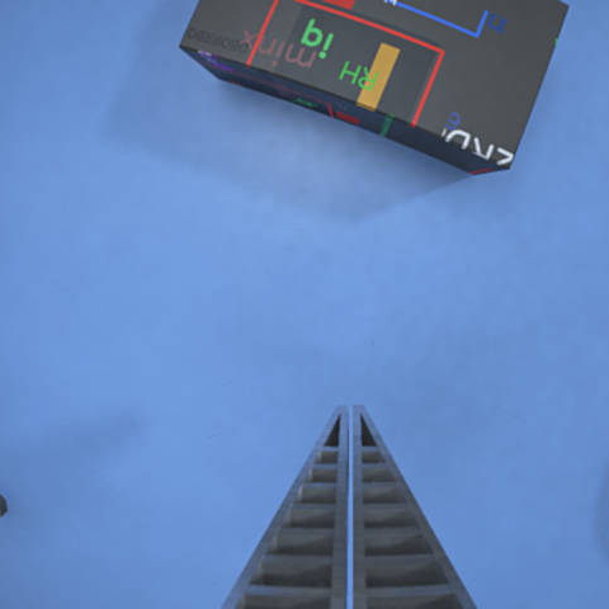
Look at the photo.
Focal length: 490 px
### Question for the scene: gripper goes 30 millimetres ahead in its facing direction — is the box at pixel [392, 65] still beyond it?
yes

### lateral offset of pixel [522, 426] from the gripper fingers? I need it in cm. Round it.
right by 8 centimetres

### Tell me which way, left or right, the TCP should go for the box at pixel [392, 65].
right

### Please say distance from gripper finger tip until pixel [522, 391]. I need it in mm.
roughly 128 millimetres

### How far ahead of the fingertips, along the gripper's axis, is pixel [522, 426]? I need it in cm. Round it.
roughly 9 centimetres

